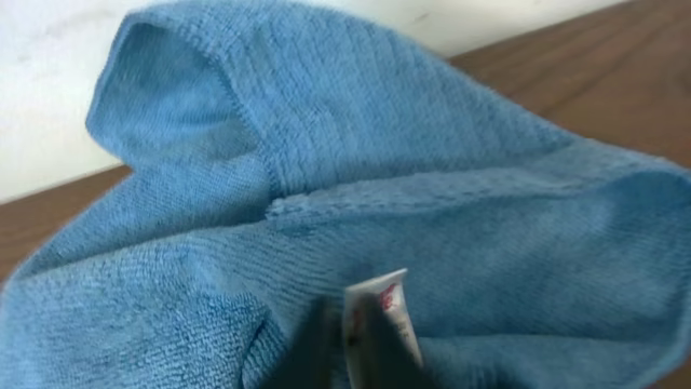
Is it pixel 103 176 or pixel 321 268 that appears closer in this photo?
pixel 321 268

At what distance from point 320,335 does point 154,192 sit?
109mm

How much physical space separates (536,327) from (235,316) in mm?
97

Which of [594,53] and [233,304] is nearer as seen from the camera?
[233,304]

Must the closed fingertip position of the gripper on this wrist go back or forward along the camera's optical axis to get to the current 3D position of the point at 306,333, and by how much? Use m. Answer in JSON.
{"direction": "back", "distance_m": 0.024}

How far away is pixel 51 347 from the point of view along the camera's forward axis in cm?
10.7

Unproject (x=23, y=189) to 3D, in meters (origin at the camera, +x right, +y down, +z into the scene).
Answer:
(-0.186, -0.002, 0.202)

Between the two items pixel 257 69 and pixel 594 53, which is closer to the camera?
pixel 257 69

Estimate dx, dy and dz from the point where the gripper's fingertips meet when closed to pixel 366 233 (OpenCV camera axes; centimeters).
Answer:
(0.8, -2.2, 1.5)

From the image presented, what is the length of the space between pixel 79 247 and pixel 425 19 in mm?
183

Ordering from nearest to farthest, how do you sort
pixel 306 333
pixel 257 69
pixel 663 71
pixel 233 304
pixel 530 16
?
pixel 306 333
pixel 233 304
pixel 257 69
pixel 663 71
pixel 530 16

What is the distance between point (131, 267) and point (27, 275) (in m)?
0.05

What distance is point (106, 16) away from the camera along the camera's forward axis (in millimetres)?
141

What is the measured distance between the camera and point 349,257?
0.11m

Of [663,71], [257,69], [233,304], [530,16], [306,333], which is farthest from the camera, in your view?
[530,16]

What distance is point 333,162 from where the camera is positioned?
14.1 centimetres

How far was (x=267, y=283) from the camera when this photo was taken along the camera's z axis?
0.10m

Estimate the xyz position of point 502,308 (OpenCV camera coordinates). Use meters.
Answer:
(0.054, 0.039, 0.116)

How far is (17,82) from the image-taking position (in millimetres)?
156

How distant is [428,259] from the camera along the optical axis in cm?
11.4

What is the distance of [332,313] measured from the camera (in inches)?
3.29

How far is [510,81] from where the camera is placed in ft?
0.57

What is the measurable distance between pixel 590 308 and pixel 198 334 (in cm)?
12.6

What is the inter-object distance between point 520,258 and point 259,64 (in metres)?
0.12

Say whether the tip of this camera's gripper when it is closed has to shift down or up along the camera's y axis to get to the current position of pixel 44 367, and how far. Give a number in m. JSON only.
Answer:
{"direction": "down", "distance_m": 0.018}

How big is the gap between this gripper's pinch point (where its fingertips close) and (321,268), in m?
0.02

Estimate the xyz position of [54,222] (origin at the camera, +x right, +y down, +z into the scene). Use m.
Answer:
(-0.155, 0.016, 0.187)
